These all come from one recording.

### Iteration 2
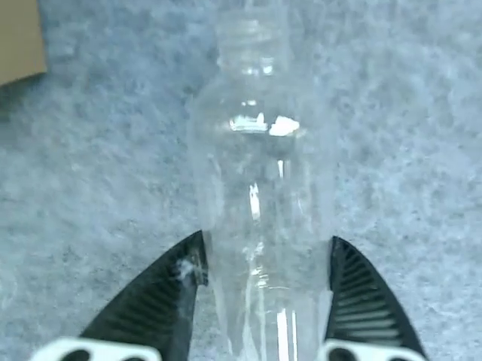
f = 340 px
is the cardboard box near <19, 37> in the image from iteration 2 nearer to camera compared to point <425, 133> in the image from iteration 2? yes
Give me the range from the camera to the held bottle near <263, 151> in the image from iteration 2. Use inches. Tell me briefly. About 4.8 in.

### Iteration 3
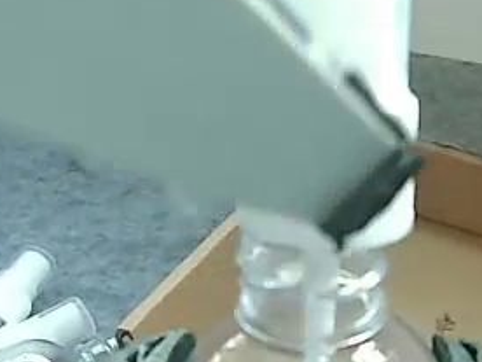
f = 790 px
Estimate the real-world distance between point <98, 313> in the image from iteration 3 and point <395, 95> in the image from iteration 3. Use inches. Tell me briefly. 10.2 in
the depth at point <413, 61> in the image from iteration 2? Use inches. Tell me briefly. Estimated at 4.4 in.
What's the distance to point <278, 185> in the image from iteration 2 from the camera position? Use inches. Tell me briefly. 5.0 in.
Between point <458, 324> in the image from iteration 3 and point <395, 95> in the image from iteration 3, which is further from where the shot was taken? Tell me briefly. Looks like point <458, 324> in the image from iteration 3.
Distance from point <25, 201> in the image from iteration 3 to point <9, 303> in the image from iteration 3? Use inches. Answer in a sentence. The distance is about 3.6 in.
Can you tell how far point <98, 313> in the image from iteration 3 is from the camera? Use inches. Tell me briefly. Somewhere near 13.0 in.
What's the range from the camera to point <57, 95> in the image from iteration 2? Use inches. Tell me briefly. Approximately 4.8 in.
